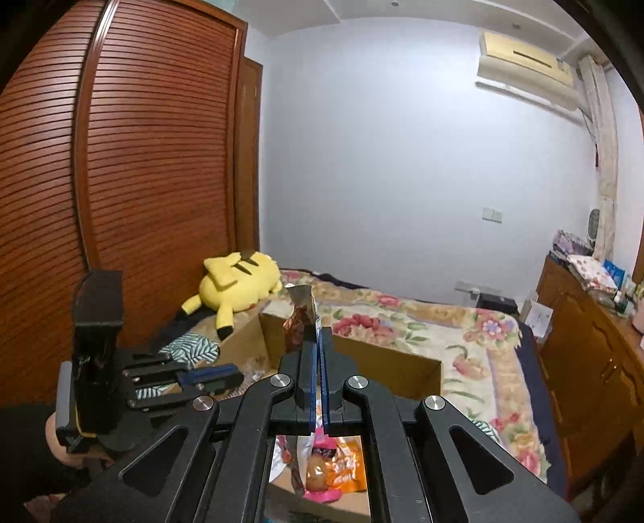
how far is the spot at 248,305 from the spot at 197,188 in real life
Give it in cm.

53.2

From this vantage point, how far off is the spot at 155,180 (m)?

0.694

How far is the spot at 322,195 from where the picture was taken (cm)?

195.0

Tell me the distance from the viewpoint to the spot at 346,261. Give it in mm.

2083

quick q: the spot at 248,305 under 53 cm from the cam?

No.

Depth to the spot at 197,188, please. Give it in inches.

35.3

